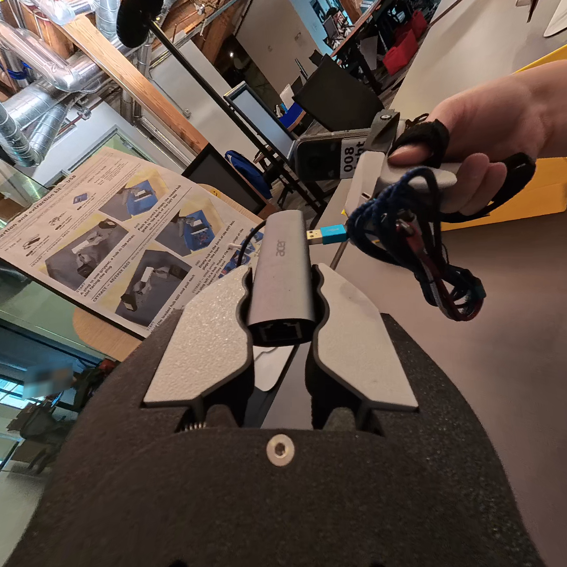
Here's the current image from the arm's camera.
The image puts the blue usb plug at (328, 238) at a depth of 0.15 m.
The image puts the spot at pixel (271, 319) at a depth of 0.09 m.
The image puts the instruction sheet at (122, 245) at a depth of 0.40 m.
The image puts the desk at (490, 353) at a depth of 0.26 m.
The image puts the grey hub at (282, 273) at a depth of 0.11 m.
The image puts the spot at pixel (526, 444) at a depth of 0.20 m.
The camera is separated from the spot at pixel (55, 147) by 2.98 m.
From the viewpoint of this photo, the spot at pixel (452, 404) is 0.06 m away.
